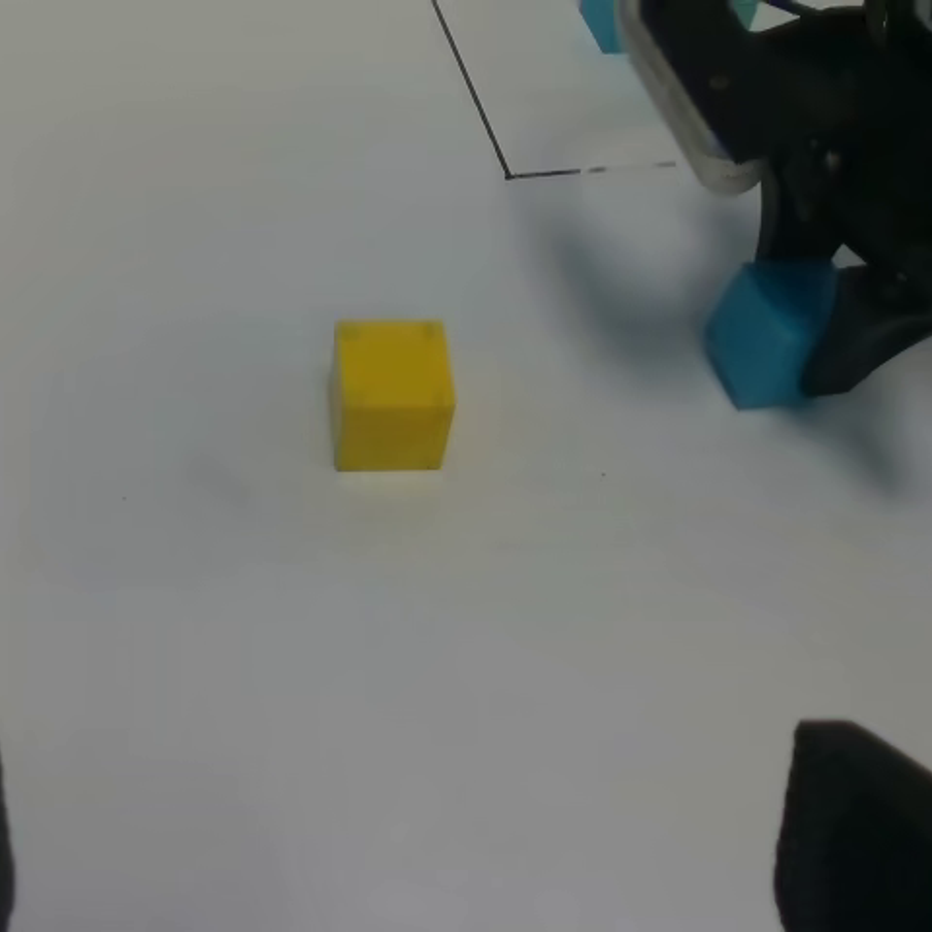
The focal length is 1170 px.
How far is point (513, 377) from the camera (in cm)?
47.6
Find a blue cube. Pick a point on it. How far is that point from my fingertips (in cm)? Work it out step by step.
Where the fingertips would meet: at (407, 760), depth: about 12.4 cm
Blue cube: at (767, 321), depth: about 45.0 cm
Forward = object depth - fingertip depth = 45.0 - 12.4 = 32.6 cm
Right of the fingertips: about 14.6 cm
Down from the fingertips: about -8.8 cm
Total distance = sqrt(forward^2 + right^2 + down^2) = sqrt(32.6^2 + 14.6^2 + (-8.8)^2) = 36.8 cm
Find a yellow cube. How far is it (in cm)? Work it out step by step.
Position in the image: (393, 393)
Edges: (393, 321), (393, 468)
Span in the image = 468 - 321 = 147 px
True span: about 5.4 cm
Distance = focal length * true span / span in the image = 1170 * 5.4 / 147 = 43.0 cm
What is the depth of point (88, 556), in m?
0.411
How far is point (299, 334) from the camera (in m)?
0.481
